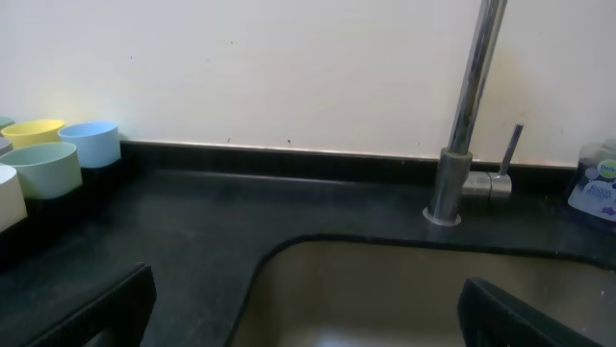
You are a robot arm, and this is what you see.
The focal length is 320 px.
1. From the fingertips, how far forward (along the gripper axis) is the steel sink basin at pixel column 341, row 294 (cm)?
20.3 cm
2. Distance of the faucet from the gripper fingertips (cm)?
34.8 cm
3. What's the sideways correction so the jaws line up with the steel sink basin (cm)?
right by 3.9 cm
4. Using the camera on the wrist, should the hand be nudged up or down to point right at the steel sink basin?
down
